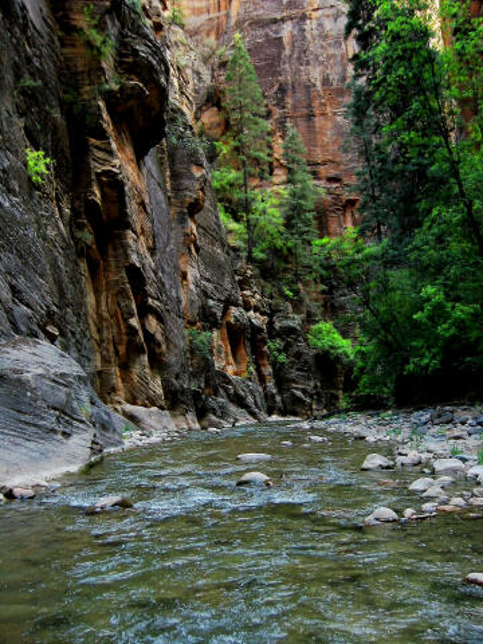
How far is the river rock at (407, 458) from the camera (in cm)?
575.4
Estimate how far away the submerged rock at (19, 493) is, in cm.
444.5
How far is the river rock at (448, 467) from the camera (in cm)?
507.8
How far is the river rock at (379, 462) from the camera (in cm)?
560.7
